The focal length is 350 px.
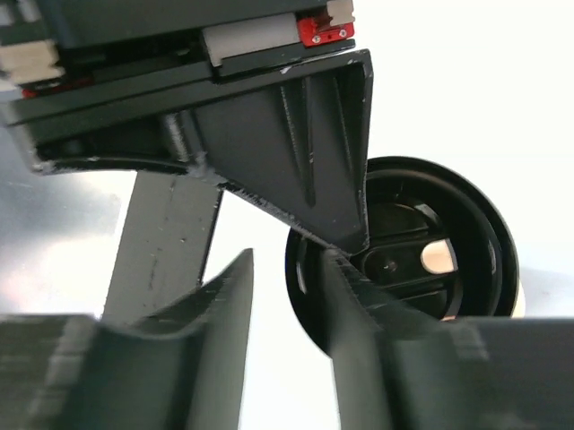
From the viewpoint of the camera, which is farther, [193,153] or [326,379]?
[326,379]

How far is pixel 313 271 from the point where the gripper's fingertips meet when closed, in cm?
1.3

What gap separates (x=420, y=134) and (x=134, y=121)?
31.8 centimetres

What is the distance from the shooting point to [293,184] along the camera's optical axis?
0.414 feet

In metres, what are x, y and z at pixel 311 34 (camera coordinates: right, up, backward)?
(0.006, 0.055, -0.105)

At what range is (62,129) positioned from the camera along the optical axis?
82 millimetres

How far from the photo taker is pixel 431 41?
36.1 cm

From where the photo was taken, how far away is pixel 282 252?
38.1cm

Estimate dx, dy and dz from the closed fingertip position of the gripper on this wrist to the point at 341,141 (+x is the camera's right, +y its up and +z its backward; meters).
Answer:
(0.020, 0.045, 0.018)

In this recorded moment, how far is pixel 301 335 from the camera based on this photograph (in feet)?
1.208

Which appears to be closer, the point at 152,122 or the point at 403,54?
the point at 152,122

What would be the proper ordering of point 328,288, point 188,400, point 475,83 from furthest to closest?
1. point 475,83
2. point 328,288
3. point 188,400

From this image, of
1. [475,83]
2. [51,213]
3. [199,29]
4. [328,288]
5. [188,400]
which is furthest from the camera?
[51,213]

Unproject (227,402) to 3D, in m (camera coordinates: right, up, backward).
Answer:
(-0.015, -0.043, -0.081)

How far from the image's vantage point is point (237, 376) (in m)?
0.096

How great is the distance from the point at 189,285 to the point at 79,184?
0.704ft

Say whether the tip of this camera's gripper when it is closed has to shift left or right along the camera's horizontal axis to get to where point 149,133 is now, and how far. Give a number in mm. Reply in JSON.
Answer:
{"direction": "left", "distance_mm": 38}

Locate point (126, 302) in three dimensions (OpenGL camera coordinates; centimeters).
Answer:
(-20.2, -10.4, -42.6)

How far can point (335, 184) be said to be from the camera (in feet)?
0.444

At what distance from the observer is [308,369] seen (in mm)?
362

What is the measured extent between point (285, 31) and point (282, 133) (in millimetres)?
31

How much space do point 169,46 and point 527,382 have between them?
102 millimetres

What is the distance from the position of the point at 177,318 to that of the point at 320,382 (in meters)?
0.321

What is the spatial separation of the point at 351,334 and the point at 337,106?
0.085 meters

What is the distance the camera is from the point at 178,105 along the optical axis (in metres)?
0.092

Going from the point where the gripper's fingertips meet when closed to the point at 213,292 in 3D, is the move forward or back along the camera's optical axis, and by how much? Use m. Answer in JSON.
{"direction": "back", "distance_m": 0.053}

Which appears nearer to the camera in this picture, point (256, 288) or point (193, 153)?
point (193, 153)
